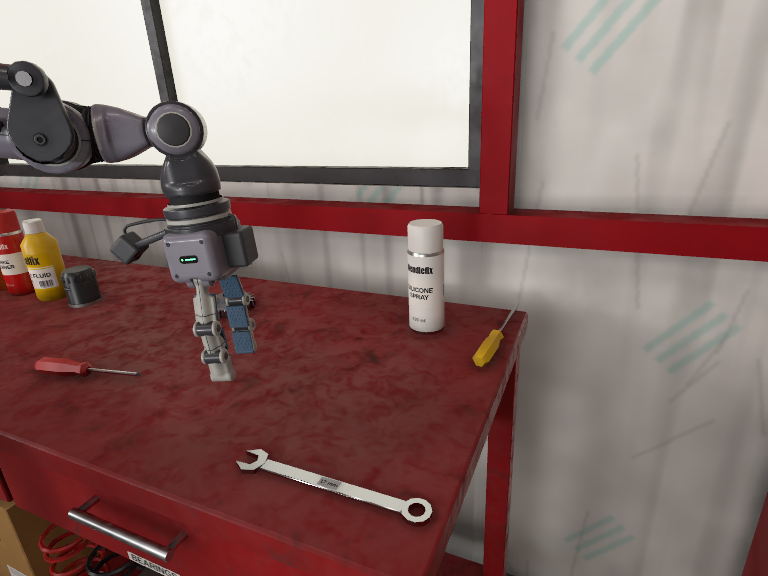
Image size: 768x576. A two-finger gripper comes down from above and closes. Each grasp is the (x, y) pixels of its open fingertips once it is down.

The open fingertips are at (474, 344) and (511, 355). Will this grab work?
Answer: Yes

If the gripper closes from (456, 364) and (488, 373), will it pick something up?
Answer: No

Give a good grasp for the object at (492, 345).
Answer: [[473, 345], [503, 366]]

